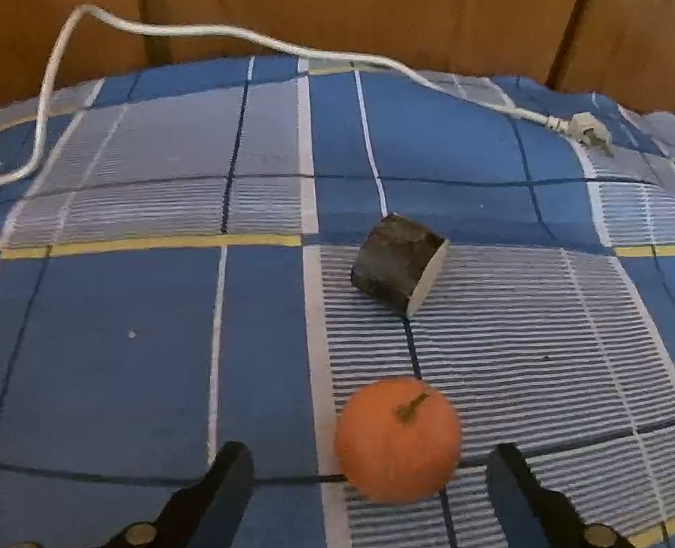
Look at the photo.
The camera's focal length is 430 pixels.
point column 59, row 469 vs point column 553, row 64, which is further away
Point column 553, row 64.
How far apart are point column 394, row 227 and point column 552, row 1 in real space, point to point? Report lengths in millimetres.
Roughly 336 mm.
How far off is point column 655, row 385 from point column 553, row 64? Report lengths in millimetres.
Roughly 348 mm.
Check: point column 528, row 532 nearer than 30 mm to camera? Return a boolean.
False
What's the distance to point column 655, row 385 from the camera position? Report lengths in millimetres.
Roughly 159 mm.
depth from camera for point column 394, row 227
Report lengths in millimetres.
Roughly 163 mm.
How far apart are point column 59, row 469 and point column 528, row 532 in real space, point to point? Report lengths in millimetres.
Roughly 151 mm.
